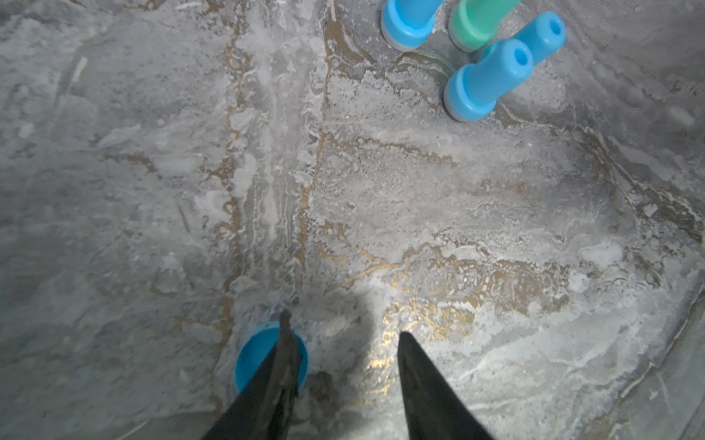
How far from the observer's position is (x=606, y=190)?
0.16 meters

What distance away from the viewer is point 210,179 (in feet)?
0.32

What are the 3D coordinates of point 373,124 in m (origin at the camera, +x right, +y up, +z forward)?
(0.013, 0.037, 0.118)

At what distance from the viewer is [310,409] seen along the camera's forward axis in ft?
0.32

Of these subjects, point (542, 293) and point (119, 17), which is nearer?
point (119, 17)

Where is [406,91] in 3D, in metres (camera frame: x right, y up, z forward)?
(0.030, 0.055, 0.125)

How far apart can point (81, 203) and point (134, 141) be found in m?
0.03

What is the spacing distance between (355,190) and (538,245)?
0.11 m

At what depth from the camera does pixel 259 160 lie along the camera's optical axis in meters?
0.10

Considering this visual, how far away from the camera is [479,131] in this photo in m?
0.14

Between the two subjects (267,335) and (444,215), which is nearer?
(267,335)

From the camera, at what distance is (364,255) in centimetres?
11.0

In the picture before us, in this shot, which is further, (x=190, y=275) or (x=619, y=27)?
(x=619, y=27)

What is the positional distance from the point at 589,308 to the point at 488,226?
8.3cm

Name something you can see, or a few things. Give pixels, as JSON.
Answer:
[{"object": "blue stamp cap", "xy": [254, 360]}]

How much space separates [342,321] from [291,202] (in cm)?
5.2

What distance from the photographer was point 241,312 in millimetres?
95

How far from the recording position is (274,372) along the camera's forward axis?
0.241 feet
